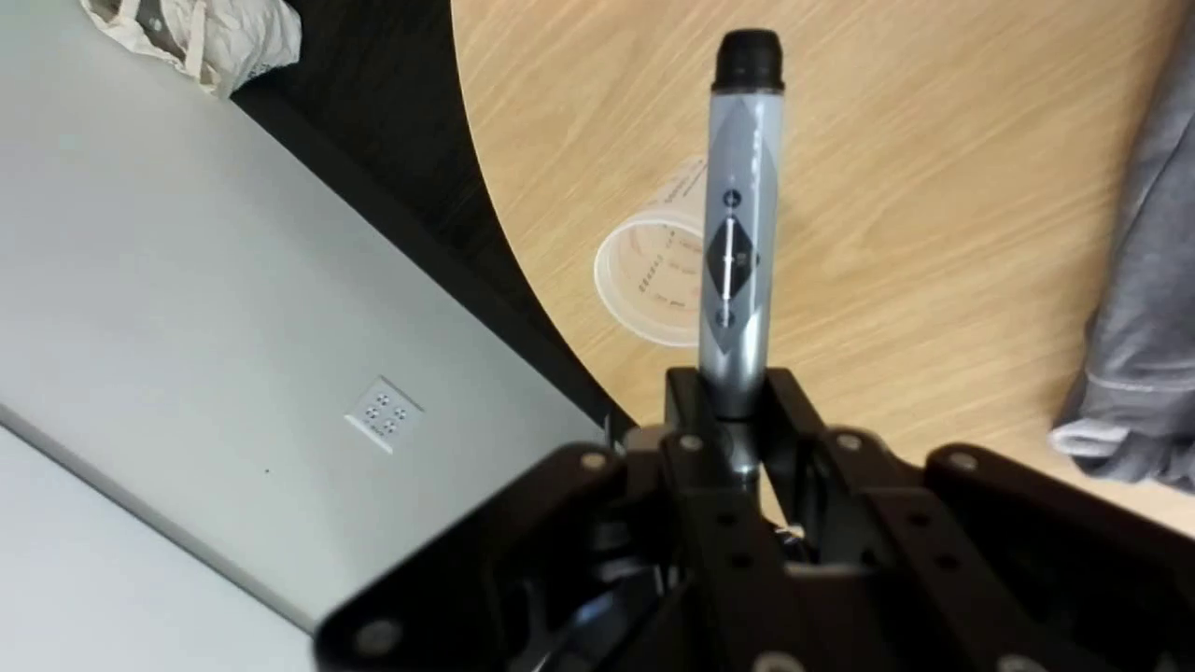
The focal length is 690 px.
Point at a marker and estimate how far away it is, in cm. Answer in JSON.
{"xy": [742, 215], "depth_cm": 15.0}
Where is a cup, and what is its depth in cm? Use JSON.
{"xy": [648, 280], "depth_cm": 44.5}
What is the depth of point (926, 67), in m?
0.382
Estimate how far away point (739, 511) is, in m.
0.099
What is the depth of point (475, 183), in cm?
147.2
